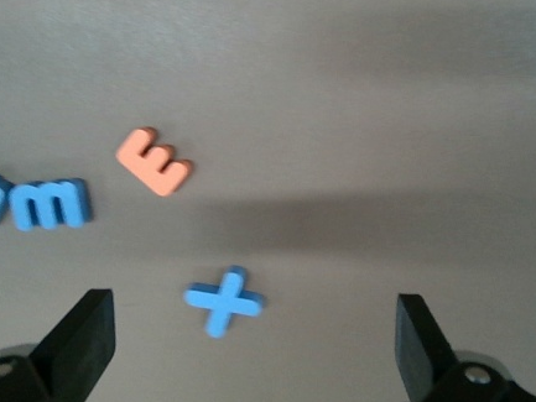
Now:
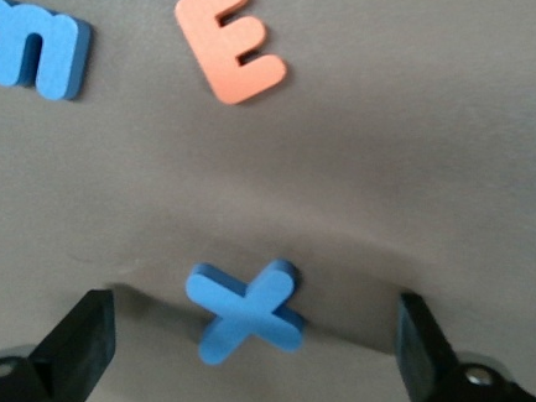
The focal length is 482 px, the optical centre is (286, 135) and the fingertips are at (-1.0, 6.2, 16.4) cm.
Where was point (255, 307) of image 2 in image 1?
[227, 297]
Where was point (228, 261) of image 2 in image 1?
[205, 277]
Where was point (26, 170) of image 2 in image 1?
[79, 267]
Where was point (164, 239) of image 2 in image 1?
[166, 277]
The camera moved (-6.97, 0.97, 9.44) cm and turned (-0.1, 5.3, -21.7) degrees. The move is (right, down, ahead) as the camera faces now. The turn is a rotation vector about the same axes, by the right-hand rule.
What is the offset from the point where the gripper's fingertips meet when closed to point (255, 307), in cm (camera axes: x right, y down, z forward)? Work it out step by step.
Same point in image 1: (227, 297)
Lens distortion: small
Without the rotation = (227, 297) rotated by (0.1, -5.3, 21.7) degrees = (125, 257)
Disparity in x = 125 - 255 = -130 px
Pixels from centre = 125 - 286 = -161 px
Depth = (focal length * move right - pixels from centre * move ahead) / disparity = (482 * (-6.97) - (-161) * 9.44) / (-130) = (-3359.54 - (-1519.84)) / (-130) = -1839.7 / (-130) = 14.2 cm
Right of the camera = (x - centre x) * depth / focal length = (255 - 286) * 14.2 / 482 = -0.9 cm
Down from the camera = (y - centre y) * depth / focal length = (307 - 135) * 14.2 / 482 = 5.1 cm
Offset = (right, down, depth) - fingertips = (-0.9, 5.1, 14.2) - (-1.0, 6.2, 16.4) = (0.1, -1.1, -2.2) cm
Would closing now pinch that exact spot? maybe
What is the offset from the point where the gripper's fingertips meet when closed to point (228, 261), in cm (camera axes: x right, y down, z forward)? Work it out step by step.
Same point in image 1: (205, 277)
Lens distortion: small
Without the rotation = (205, 277) rotated by (0.1, -5.3, 21.7) degrees = (111, 230)
Disparity in x = 111 - 228 = -117 px
Pixels from centre = 111 - 286 = -175 px
Depth = (focal length * move right - pixels from centre * move ahead) / disparity = (482 * (-6.97) - (-175) * 9.44) / (-117) = (-3359.54 - (-1652)) / (-117) = -1707.54 / (-117) = 14.6 cm
Right of the camera = (x - centre x) * depth / focal length = (228 - 286) * 14.6 / 482 = -1.8 cm
Down from the camera = (y - centre y) * depth / focal length = (261 - 135) * 14.6 / 482 = 3.8 cm
Offset = (right, down, depth) - fingertips = (-1.8, 3.8, 14.6) - (-1.0, 6.2, 16.4) = (-0.8, -2.4, -1.8) cm
Would closing now pinch that exact spot? no
